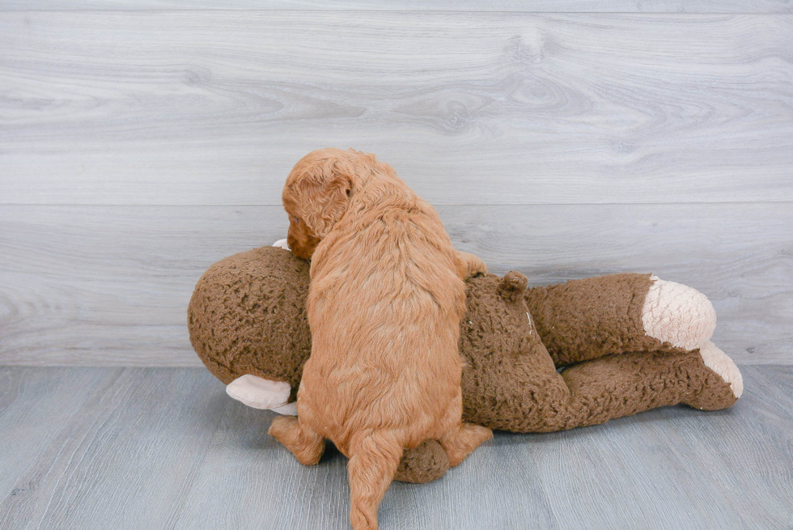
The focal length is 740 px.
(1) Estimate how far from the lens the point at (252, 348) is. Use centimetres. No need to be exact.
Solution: Roughly 65 cm from the viewpoint.
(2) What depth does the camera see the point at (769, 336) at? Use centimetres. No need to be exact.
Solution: That's 82 cm.
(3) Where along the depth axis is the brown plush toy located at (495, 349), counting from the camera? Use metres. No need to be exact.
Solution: I'd estimate 0.68 m.
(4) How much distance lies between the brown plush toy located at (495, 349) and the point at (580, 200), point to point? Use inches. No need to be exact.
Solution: Somewhere around 8 in.
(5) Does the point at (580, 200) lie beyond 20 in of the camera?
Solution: Yes
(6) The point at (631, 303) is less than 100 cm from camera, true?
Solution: Yes
